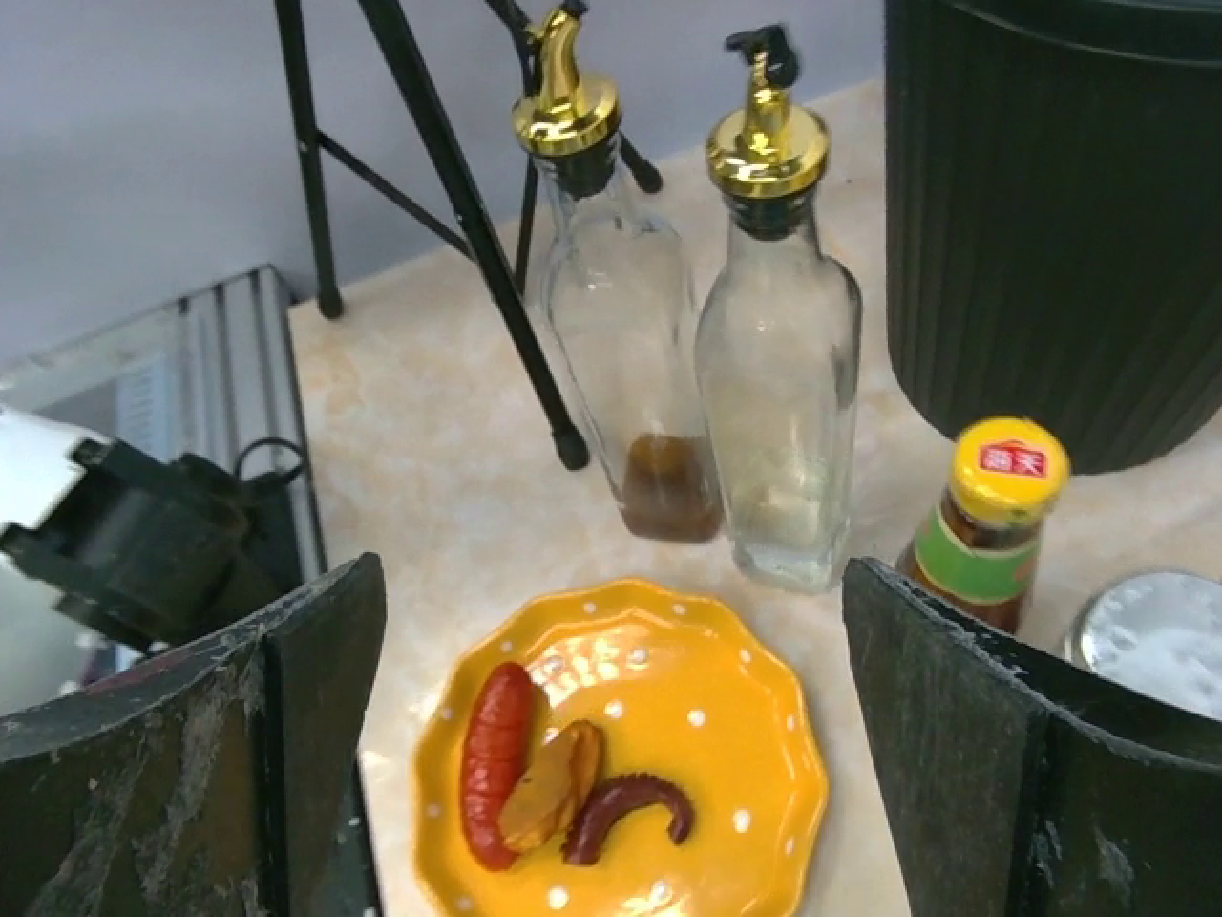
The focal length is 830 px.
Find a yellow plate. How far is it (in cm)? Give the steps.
Location: (648, 663)
Opposite edges: (417, 748), (816, 748)
Size in pixels = 816 - 417 = 399 px
Physical size ~ 19.2 cm
Depth = focal length * physical size / size in pixels = 830 * 19.2 / 399 = 39.9 cm
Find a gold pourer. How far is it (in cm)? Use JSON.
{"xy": [772, 138], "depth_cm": 22.7}
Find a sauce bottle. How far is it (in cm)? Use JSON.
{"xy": [969, 558], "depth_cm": 27.2}
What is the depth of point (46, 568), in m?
0.345
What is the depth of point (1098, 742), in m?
0.072
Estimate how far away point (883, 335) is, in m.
0.515
